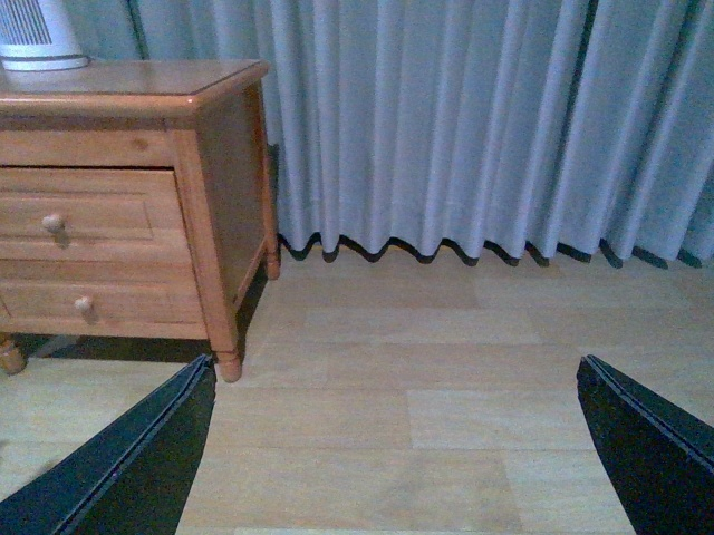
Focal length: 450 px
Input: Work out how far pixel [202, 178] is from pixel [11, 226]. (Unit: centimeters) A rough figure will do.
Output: 30cm.
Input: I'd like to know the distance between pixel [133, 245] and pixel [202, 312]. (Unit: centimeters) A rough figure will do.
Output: 14cm.
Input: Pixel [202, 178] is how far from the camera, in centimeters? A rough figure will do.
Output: 59cm.
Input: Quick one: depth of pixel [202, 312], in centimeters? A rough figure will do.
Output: 71cm.
